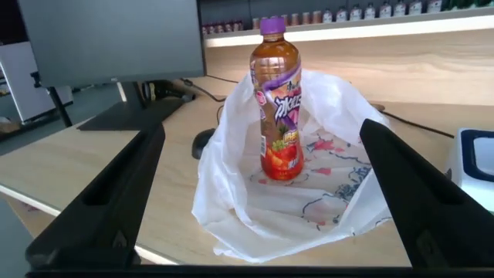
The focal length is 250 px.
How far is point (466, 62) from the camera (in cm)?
48.6
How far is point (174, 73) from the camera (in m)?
0.591
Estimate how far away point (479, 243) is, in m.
0.063
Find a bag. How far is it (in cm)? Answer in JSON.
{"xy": [270, 218], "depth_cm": 29.8}
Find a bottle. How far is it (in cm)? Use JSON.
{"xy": [275, 57], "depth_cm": 30.0}
